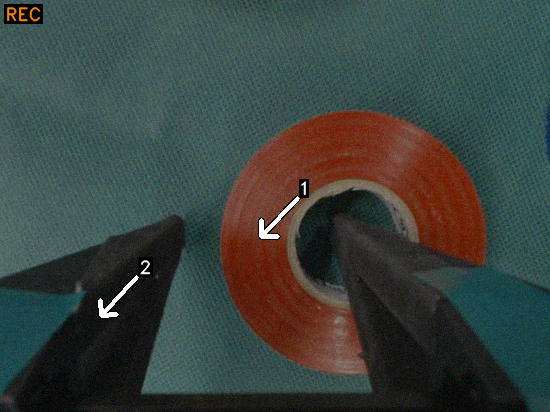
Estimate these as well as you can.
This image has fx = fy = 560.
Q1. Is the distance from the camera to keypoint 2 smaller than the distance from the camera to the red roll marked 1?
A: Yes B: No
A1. A

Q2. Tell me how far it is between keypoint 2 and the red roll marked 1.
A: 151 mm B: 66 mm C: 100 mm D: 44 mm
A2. B

